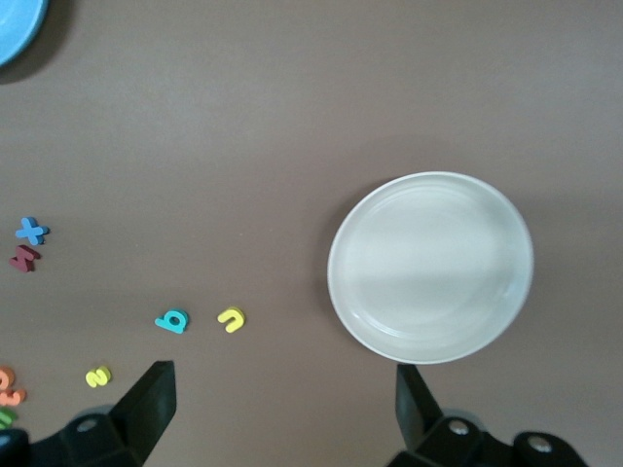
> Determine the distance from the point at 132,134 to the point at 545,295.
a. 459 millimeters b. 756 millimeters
a. 459 millimeters
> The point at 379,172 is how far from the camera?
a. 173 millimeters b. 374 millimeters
b. 374 millimeters
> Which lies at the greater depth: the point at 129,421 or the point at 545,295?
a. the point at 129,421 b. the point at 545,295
b. the point at 545,295
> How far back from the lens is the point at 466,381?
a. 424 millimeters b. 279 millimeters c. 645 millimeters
a. 424 millimeters
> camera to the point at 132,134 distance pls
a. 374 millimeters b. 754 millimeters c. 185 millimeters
a. 374 millimeters
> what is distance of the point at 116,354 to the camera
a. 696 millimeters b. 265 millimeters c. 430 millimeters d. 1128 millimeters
c. 430 millimeters
